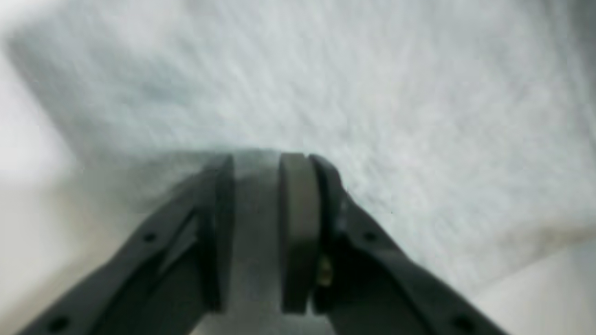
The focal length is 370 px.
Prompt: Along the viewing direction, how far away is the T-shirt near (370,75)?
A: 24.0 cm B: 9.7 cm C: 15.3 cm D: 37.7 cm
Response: C

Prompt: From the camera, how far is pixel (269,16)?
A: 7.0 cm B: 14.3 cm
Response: B

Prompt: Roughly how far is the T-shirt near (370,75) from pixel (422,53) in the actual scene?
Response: 2.5 cm.

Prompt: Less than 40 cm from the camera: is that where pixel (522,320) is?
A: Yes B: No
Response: A

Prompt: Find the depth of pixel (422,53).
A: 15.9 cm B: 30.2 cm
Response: A

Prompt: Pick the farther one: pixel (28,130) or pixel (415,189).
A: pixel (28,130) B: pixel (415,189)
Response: B

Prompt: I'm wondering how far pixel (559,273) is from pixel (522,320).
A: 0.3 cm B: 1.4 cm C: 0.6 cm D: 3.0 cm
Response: D

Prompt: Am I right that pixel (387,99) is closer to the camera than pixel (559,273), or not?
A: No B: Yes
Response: B

